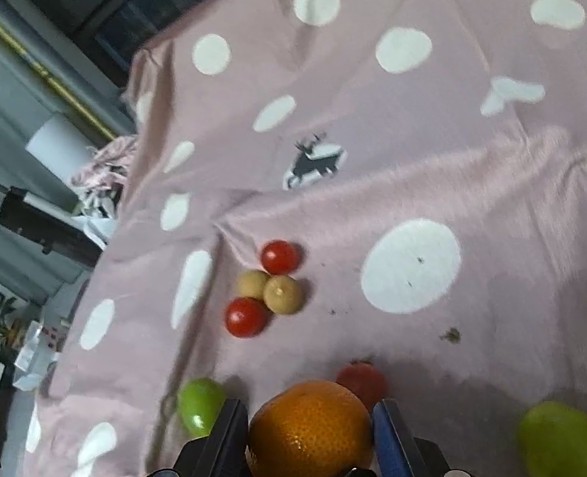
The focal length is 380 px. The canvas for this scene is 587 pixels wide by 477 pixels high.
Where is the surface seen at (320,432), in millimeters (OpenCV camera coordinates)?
(8, 57, 100)

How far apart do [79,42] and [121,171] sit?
859 millimetres

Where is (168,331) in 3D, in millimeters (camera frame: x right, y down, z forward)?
(-113, 80, 315)

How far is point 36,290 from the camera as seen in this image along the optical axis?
1915mm

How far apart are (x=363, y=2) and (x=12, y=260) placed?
7.200 feet

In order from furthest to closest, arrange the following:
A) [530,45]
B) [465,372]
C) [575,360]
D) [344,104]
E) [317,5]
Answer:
[317,5] → [344,104] → [530,45] → [465,372] → [575,360]

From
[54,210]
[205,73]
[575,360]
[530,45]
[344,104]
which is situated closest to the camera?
[575,360]

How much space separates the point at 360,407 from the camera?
0.110 metres

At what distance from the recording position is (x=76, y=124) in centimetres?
107.0

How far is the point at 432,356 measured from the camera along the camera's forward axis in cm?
18.2

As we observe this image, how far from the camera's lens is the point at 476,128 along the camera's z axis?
0.832 ft

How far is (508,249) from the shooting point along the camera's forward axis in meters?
0.195

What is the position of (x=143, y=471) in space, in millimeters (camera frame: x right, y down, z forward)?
(-102, 146, 195)

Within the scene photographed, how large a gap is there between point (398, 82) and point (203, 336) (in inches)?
12.83

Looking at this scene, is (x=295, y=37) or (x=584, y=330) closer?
(x=584, y=330)

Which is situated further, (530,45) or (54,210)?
(54,210)

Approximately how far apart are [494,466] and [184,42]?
0.680m

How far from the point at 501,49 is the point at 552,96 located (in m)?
0.127

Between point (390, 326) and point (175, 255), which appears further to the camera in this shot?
point (175, 255)

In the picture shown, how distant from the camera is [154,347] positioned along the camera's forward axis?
0.316 m

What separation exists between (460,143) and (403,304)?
12.3 centimetres

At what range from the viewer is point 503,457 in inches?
4.96

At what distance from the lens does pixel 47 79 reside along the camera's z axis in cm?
96.1
